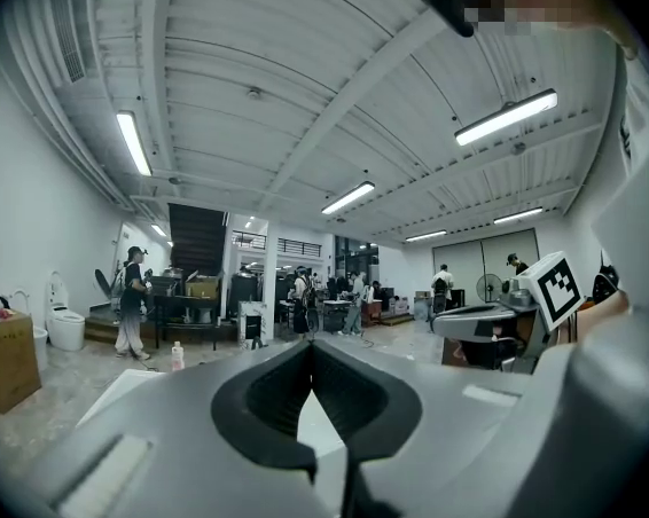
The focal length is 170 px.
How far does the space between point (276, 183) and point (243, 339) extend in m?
2.73

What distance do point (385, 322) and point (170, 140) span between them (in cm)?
638.5

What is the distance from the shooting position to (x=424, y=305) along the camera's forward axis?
5555 mm

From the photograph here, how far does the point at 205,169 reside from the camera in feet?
7.35

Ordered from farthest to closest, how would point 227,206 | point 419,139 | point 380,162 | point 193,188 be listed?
1. point 227,206
2. point 193,188
3. point 380,162
4. point 419,139

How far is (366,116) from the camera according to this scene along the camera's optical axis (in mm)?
1529

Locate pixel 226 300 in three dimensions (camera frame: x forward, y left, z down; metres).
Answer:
(3.257, 2.054, 0.895)

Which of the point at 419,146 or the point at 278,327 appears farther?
the point at 278,327

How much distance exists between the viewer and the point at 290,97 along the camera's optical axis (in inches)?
51.06

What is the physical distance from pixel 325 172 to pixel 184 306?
316.0 centimetres

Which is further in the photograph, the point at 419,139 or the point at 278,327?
the point at 278,327

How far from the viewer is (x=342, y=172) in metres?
2.57

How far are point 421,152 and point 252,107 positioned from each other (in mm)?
2174

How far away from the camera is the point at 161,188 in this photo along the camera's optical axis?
2356 mm

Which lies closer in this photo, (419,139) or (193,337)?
(419,139)

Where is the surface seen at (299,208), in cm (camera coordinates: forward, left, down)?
(384.4, 56.0, -118.0)

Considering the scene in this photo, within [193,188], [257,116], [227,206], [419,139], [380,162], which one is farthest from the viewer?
[227,206]

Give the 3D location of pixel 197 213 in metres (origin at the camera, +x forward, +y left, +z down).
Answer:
(3.299, 2.887, -1.044)

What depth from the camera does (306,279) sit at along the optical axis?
3.32 meters

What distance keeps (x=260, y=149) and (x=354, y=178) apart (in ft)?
5.05

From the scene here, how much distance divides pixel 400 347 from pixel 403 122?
3.75 m

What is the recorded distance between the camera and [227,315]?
3194mm

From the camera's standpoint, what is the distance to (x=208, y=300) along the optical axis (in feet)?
8.10
